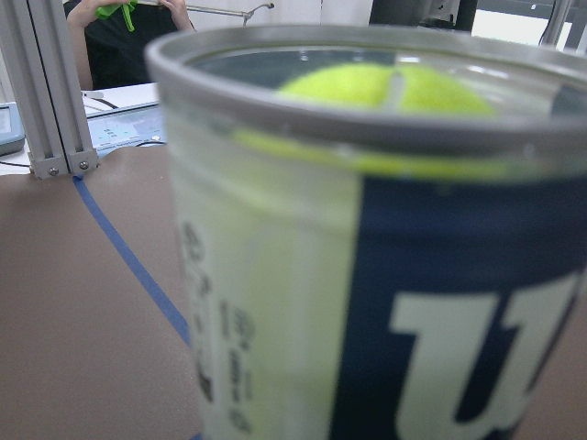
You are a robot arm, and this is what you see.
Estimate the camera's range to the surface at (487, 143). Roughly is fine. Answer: The depth is 10 centimeters.
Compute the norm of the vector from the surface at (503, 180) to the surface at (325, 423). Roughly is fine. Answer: Roughly 9 centimeters.
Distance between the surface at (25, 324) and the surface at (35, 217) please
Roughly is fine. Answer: It's about 15 centimeters.
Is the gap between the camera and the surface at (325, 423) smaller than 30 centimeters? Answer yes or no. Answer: yes
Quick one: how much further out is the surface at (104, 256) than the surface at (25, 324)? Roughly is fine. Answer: The surface at (104, 256) sits 7 centimeters further back.
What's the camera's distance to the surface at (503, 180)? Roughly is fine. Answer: That's 10 centimeters.
